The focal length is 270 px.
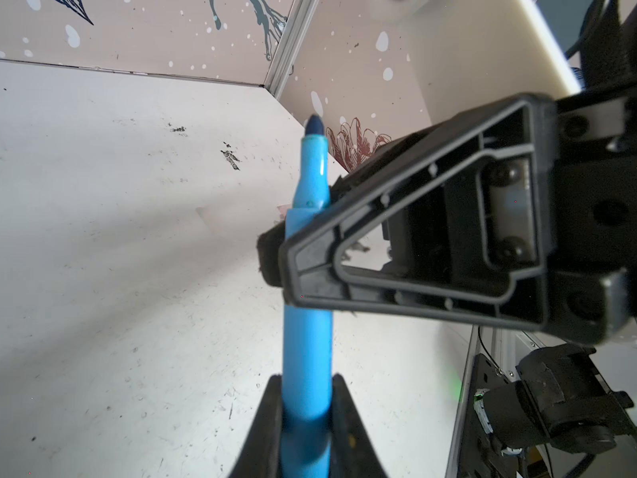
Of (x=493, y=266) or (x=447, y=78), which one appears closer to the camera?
(x=493, y=266)

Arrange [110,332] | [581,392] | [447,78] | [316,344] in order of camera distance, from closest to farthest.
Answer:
[316,344]
[447,78]
[110,332]
[581,392]

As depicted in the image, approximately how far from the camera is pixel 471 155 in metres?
0.07

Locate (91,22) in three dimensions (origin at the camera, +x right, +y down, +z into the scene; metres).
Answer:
(-0.357, -0.317, 0.396)

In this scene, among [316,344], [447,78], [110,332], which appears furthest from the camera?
[110,332]

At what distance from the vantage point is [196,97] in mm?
505

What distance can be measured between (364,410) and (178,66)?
2.169ft

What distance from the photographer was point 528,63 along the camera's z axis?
0.09 m

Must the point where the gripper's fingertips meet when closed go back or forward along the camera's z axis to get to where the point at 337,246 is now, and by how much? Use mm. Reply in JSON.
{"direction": "back", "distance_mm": 26}

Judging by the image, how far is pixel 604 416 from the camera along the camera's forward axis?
27.1 cm

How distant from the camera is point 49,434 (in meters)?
0.17

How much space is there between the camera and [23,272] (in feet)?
0.69

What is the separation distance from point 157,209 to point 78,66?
1.052 feet

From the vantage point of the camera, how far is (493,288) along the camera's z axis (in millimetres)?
84

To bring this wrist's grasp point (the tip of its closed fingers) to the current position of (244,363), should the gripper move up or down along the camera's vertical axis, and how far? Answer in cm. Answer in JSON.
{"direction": "down", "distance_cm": 6.6}

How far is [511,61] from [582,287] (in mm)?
71

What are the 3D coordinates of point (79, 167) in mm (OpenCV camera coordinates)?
(-275, -77, 292)

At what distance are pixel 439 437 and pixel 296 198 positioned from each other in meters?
0.38

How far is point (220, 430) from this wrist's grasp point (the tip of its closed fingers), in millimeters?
179

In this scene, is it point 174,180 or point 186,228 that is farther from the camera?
point 174,180

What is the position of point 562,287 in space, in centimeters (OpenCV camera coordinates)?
(7.0, 1.3, 8.1)

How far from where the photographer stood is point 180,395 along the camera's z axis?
0.726 feet

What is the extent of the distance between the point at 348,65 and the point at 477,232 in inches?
26.35

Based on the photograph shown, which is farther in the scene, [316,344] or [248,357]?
[248,357]

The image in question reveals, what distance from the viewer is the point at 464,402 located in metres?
0.39

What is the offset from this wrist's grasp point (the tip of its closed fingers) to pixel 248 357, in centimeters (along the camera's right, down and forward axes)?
(-6.6, 6.3, 17.4)
